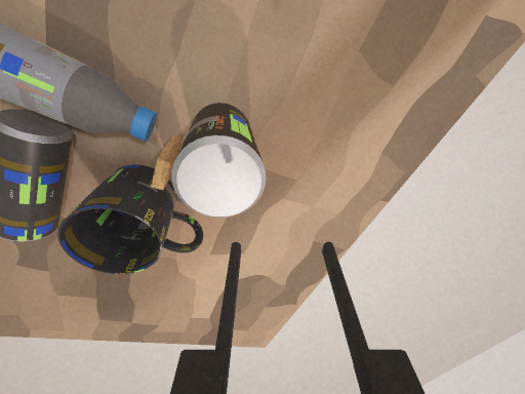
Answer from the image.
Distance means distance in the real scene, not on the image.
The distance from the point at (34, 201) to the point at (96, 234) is 0.062 metres.
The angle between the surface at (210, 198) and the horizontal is 0°.
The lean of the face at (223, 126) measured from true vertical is 0°.
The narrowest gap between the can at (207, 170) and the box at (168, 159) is 0.012 metres.
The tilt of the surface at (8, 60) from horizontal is 29°.
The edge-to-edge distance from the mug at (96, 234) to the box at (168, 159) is 0.020 metres.
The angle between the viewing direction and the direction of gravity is 34°.
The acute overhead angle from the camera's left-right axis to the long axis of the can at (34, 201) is 60°.
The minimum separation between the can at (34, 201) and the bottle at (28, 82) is 0.014 metres.
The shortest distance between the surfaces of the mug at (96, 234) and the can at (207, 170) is 0.055 metres.
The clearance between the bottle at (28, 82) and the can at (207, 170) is 0.034 metres.
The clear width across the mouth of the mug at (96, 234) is 0.083 metres.
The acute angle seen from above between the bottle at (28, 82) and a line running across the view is 29°.
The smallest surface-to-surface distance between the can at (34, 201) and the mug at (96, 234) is 0.031 metres.
